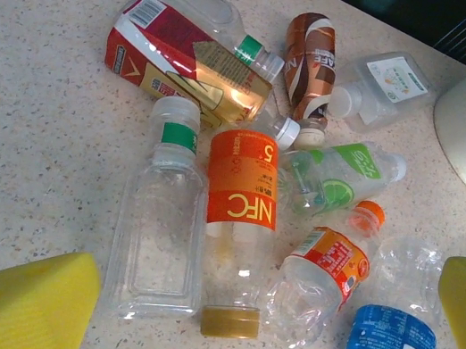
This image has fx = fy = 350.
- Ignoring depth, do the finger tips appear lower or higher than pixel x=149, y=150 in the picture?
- Lower
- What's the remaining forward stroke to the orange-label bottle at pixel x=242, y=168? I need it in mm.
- About 160 millimeters
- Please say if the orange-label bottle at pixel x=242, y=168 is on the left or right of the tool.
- Left
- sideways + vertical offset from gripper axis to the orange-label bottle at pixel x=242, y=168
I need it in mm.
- Left: 20 millimeters; down: 62 millimeters
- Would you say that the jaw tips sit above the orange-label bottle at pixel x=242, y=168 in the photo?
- No
